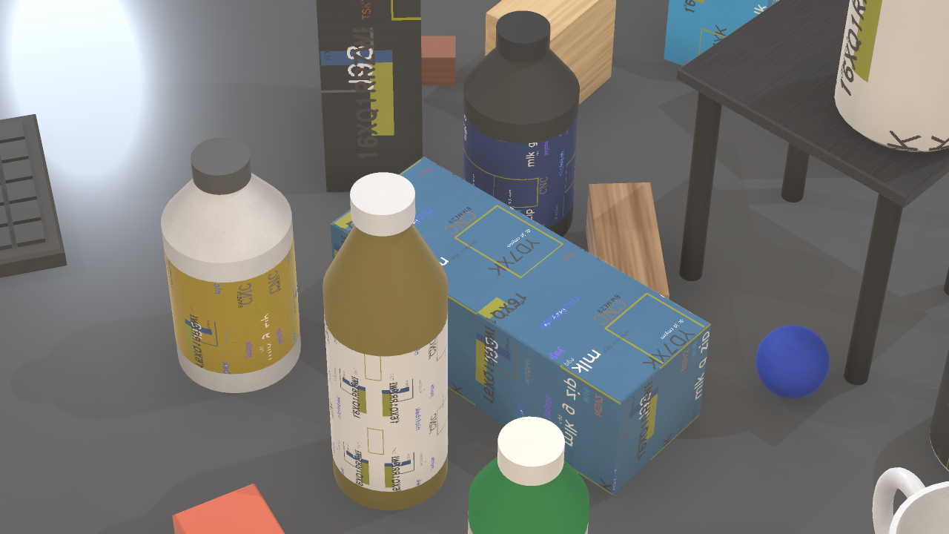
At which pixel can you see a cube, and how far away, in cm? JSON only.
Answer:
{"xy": [438, 60], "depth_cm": 129.3}

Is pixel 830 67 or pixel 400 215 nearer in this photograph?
pixel 400 215

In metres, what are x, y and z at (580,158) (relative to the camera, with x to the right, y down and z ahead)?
(0.065, -0.067, 1.256)

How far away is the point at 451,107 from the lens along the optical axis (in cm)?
129.1

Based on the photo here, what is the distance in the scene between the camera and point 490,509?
3.038 ft

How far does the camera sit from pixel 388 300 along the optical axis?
0.956 m

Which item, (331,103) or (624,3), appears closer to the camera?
(331,103)

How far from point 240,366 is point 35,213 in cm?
18.1

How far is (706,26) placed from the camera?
1.293 meters

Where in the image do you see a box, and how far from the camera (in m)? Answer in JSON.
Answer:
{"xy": [556, 331], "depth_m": 1.046}

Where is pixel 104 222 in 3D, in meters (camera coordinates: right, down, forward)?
(-0.219, -0.027, 1.210)

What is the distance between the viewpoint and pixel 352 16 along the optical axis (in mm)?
1142

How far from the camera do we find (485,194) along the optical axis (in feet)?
3.684

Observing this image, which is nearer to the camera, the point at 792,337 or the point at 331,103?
the point at 792,337

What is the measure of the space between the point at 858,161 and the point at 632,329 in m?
0.142

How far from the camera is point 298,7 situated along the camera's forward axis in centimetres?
136.7

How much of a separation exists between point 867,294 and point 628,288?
12.6 cm

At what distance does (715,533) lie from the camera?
3.420 feet

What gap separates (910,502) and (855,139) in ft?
0.659
